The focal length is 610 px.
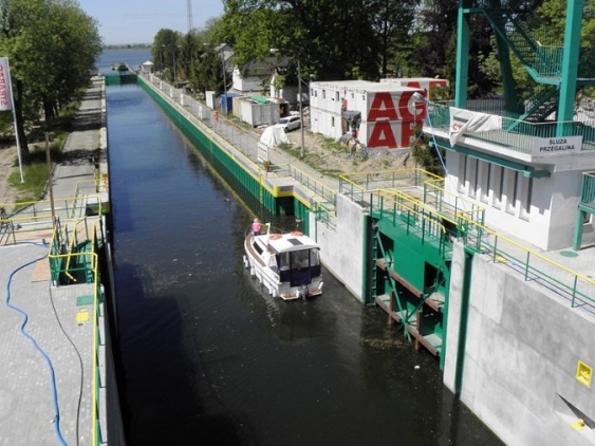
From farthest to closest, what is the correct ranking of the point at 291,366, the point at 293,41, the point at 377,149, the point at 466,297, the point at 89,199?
1. the point at 293,41
2. the point at 377,149
3. the point at 89,199
4. the point at 291,366
5. the point at 466,297

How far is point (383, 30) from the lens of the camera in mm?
59218

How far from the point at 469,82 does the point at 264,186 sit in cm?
1822

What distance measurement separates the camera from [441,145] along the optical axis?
2065cm

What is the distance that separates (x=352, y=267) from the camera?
79.3ft

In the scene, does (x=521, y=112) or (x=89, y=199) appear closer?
(x=521, y=112)

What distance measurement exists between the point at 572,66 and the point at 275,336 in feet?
42.3

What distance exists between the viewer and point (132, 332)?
22.2 m

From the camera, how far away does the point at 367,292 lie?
23.4 metres

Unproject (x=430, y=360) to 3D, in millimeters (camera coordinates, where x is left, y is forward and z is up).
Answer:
(-4271, 19545, -4423)

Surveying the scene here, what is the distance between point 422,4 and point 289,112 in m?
16.5

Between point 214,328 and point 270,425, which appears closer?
point 270,425

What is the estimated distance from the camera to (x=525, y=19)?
20.2 metres

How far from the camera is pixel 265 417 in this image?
17.1 m

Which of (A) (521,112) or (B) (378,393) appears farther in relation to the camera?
(A) (521,112)

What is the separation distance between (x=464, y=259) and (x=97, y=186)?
2468 centimetres

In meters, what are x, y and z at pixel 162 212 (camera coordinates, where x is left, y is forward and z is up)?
(8.24, 37.28, 0.61)

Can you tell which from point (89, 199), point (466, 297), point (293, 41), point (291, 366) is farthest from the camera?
point (293, 41)

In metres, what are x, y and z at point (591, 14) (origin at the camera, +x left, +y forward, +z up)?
(-13.27, 27.47, 9.43)

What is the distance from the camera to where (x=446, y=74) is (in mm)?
44229

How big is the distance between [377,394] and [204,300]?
29.8ft

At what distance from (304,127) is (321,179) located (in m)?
17.5

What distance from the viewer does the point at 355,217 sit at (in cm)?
2330
